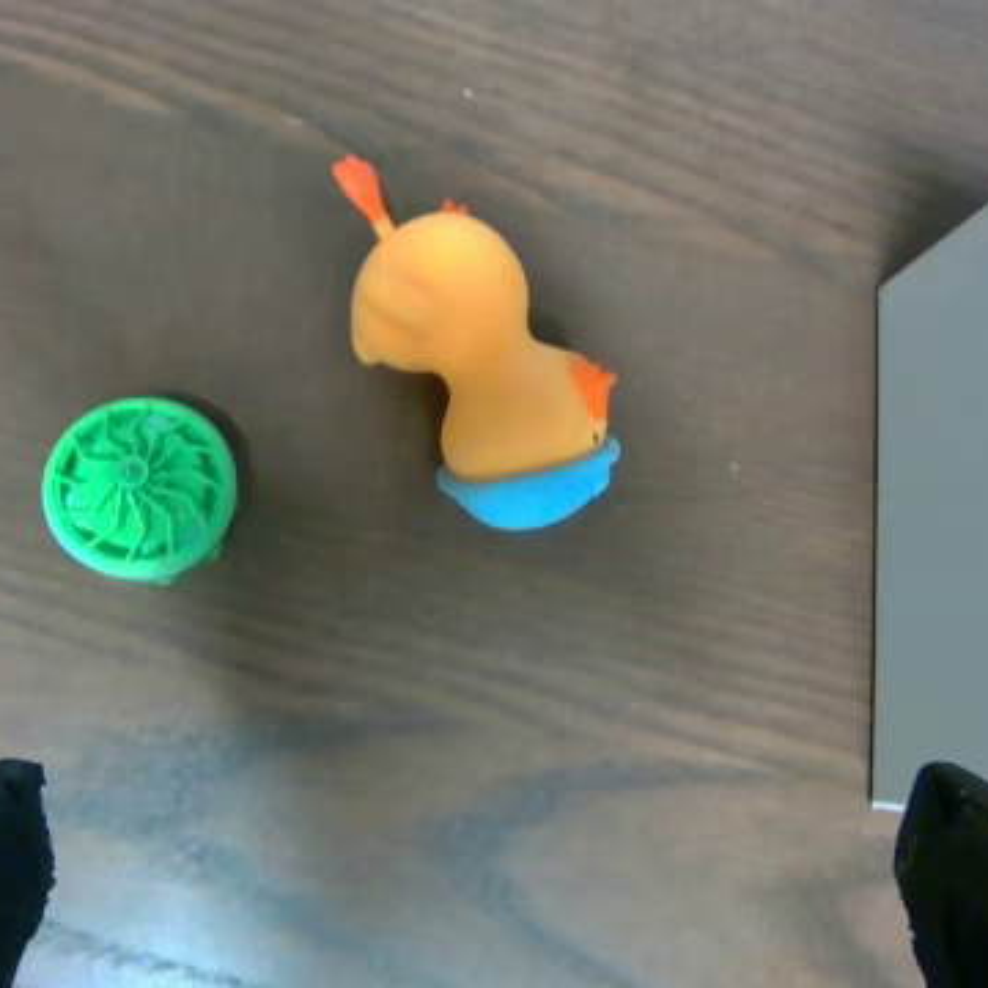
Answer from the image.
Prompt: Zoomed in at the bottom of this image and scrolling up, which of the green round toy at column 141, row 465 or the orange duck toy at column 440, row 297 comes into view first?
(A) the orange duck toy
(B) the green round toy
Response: B

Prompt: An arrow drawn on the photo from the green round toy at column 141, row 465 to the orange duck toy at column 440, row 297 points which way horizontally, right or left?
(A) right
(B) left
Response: A

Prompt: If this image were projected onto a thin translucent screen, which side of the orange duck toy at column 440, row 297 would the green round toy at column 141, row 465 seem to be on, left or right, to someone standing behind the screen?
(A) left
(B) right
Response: B

